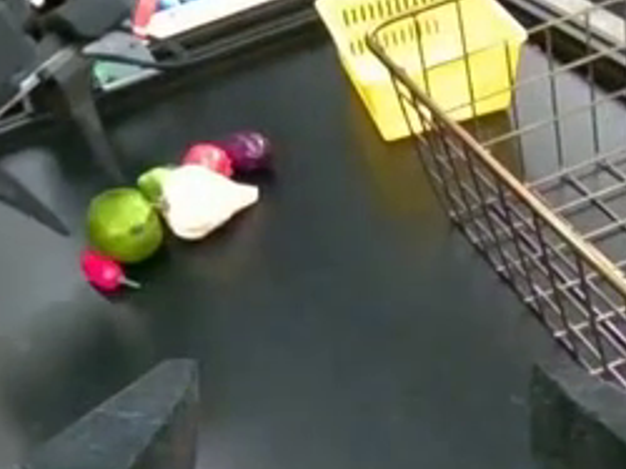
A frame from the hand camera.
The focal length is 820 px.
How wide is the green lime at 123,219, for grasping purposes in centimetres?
Approx. 4.4 centimetres.
